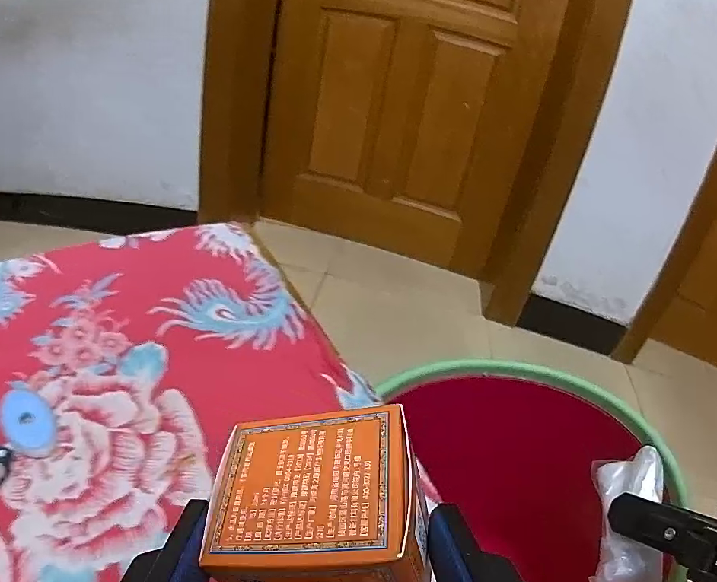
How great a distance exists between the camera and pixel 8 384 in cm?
21.2

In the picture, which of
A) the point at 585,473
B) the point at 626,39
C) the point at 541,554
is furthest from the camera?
the point at 626,39

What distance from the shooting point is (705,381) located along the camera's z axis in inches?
55.05

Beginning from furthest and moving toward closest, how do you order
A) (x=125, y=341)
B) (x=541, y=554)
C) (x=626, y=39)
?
(x=626, y=39), (x=541, y=554), (x=125, y=341)

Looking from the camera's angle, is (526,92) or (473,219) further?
(473,219)

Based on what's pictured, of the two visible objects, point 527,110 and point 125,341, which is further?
point 527,110

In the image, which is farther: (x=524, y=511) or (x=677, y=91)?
(x=677, y=91)

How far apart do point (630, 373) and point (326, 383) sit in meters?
1.384

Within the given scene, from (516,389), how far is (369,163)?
1.201 metres

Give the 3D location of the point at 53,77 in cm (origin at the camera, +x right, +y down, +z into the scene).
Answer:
(-90.9, -72.7, 114.0)

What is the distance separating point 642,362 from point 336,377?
148.8 centimetres

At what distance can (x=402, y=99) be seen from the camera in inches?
51.91

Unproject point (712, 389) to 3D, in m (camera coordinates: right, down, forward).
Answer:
(1.330, 0.279, 1.370)

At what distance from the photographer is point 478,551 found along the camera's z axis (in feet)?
0.266

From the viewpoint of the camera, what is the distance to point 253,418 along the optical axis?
0.229m

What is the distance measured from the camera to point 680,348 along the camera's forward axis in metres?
1.507

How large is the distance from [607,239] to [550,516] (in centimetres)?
101.9

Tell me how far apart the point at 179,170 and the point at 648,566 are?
4.577 feet

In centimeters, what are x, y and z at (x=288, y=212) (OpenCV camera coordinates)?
(-23.3, -27.0, 157.5)

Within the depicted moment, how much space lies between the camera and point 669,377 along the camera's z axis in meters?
1.347

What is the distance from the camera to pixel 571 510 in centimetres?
34.7

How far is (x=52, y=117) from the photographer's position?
1215mm

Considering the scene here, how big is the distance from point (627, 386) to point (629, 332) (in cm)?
16.5
